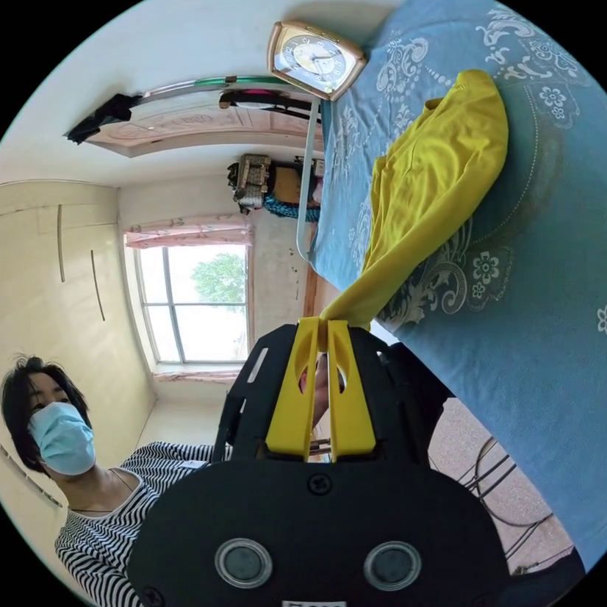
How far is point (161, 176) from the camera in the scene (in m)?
3.300

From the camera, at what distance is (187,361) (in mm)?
5278

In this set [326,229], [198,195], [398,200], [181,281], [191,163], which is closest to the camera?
[398,200]

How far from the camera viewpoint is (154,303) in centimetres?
464.4

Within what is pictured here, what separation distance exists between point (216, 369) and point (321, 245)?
508.1 centimetres

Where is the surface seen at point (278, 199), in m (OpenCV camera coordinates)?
(-0.428, -1.685, 3.169)

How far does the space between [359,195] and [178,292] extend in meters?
5.072

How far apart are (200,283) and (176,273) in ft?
2.128

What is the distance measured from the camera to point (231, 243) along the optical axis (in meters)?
4.113

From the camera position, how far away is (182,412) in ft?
15.493

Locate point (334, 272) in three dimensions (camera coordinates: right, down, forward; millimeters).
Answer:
(156, -161, 1044)

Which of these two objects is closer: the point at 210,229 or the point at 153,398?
the point at 210,229

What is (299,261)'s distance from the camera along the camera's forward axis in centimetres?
437.4

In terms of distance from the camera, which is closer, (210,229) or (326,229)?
(326,229)

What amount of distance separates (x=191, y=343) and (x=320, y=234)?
5152mm

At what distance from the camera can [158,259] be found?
4.275 metres

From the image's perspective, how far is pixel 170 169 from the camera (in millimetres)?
3045

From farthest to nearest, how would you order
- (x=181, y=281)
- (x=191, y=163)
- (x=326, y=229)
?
(x=181, y=281) → (x=191, y=163) → (x=326, y=229)

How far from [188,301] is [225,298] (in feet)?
3.266

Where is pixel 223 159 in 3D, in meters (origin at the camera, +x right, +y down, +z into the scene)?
(-1.354, -2.396, 2.882)

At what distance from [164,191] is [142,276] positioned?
2123 millimetres

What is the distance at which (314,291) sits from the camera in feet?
15.203

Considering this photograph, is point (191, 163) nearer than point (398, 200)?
No
